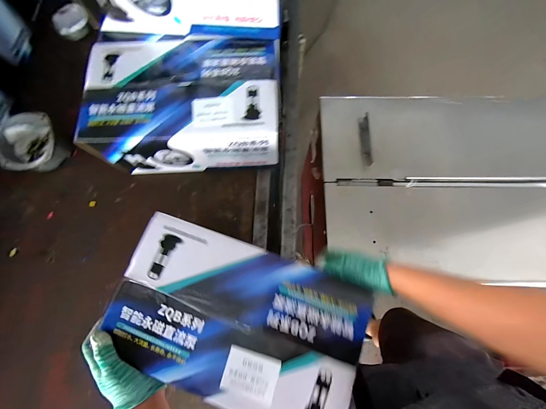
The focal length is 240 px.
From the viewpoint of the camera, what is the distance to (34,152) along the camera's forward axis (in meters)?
0.631

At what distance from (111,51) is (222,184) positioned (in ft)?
1.210

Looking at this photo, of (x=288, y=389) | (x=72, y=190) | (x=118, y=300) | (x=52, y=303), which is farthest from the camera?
(x=72, y=190)

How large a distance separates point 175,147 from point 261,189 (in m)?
0.222

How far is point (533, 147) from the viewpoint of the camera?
1.011 m

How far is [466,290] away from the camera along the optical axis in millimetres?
325

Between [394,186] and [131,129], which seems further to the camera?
[394,186]

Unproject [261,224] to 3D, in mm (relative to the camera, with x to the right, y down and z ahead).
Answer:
(-28, 50, 585)

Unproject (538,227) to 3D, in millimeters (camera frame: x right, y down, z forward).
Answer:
(698, 61, 624)

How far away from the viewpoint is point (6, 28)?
654 millimetres

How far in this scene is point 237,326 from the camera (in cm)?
36.5

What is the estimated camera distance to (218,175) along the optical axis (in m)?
0.617

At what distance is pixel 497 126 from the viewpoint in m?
1.143

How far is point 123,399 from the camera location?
339 mm

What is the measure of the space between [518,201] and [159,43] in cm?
98.3

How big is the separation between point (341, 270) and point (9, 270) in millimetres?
766

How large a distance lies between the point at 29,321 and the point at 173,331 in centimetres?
38.6

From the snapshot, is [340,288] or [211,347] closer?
[211,347]

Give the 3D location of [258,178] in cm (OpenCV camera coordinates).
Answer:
(-3.7, -6.7, 61.0)

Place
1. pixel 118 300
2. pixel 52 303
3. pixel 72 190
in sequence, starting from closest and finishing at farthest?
pixel 118 300
pixel 52 303
pixel 72 190

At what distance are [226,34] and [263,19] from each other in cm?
8.5

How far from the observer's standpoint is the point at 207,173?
2.035 ft

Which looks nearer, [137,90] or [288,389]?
[288,389]
